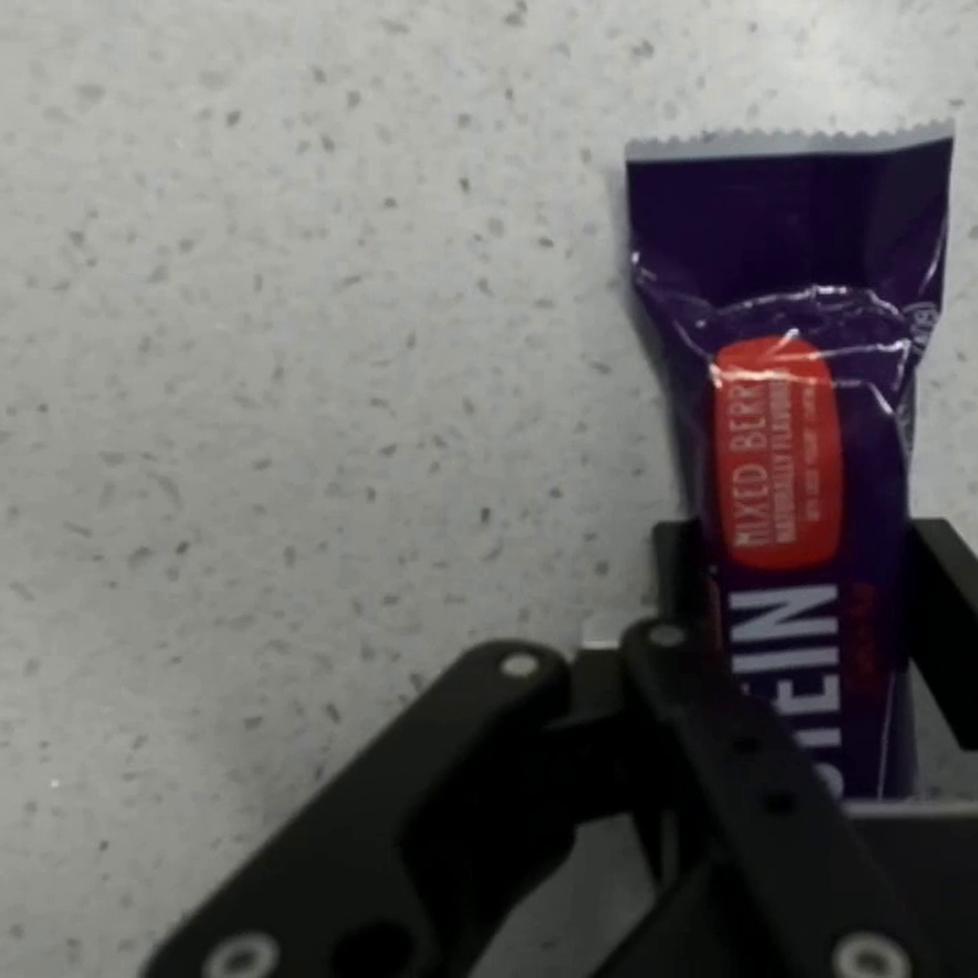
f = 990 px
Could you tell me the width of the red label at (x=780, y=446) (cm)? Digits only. 1.9
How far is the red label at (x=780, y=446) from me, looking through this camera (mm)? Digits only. 151
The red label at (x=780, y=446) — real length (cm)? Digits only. 3.6
